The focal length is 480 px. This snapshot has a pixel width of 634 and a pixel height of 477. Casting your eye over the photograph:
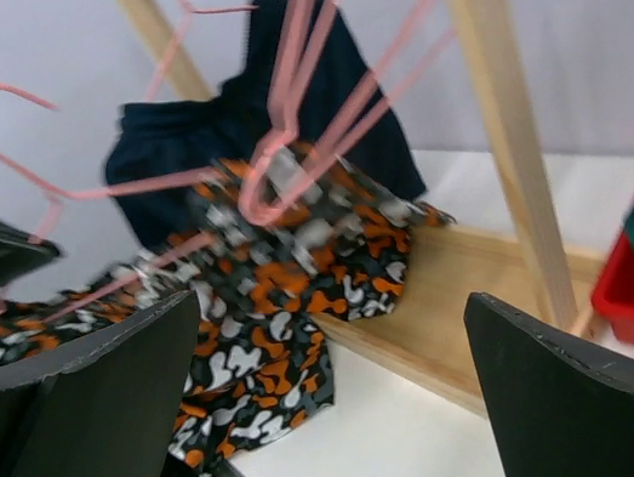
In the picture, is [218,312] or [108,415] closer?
[108,415]

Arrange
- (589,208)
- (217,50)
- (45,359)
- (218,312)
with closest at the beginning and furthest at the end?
(45,359)
(218,312)
(589,208)
(217,50)

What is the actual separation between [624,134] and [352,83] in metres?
0.441

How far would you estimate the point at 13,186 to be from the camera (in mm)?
783

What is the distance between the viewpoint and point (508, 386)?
0.113 meters

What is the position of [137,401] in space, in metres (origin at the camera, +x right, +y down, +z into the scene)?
(-0.041, 0.037, 0.110)

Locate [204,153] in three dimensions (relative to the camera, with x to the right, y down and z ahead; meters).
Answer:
(-0.142, -0.107, 0.600)

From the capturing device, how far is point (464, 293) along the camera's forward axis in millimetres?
668

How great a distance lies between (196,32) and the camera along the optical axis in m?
0.914

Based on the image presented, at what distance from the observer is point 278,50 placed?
0.629m

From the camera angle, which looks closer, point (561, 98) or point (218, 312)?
point (218, 312)

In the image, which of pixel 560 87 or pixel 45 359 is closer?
pixel 45 359

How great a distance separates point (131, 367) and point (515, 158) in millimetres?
354

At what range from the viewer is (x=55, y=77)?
78.1 cm

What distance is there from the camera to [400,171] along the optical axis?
865 mm

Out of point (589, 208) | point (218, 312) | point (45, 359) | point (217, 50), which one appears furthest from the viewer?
point (217, 50)

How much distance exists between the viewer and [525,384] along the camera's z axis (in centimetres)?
10.4

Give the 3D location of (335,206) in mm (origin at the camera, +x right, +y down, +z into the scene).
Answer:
(21, -36, 533)

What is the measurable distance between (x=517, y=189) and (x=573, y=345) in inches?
13.08

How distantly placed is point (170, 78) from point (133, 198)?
9.42 inches

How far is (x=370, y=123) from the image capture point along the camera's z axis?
2.517 feet

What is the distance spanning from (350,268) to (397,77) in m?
0.468

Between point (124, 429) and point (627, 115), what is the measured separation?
0.824 m
